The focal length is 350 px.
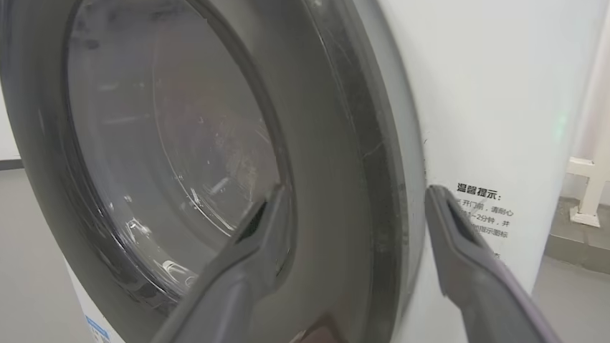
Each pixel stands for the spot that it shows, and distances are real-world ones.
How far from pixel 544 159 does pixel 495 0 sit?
0.231ft

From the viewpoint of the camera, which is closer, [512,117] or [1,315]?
[512,117]

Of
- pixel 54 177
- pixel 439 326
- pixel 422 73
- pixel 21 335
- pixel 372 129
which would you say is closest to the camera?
pixel 372 129

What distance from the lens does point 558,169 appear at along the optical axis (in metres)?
0.140

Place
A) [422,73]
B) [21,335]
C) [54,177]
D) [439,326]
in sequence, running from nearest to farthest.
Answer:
[422,73]
[439,326]
[54,177]
[21,335]

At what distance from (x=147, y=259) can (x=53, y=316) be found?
21.70 inches

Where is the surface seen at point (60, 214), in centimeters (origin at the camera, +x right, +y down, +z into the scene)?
(-26.3, 4.5, 40.7)

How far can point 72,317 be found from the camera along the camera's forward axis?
790 mm

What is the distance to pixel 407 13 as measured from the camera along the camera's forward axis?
15.3cm

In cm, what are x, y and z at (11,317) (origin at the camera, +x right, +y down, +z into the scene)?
(-60.8, 30.2, 79.3)

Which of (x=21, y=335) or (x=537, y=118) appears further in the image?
(x=21, y=335)

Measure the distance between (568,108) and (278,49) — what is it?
0.121 metres

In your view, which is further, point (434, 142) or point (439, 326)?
point (439, 326)

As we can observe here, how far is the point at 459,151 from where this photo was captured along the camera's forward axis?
161mm

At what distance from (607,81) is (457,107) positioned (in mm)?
894

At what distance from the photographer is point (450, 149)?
16.4 cm

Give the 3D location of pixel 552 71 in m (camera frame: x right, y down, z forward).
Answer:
(0.099, -0.040, 0.128)

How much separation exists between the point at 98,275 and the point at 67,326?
476 millimetres

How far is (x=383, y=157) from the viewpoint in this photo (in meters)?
0.133

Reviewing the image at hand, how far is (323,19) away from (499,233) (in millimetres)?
128

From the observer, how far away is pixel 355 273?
0.546 feet

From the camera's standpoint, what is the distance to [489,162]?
0.507ft

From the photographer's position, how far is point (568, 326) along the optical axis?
70.8cm
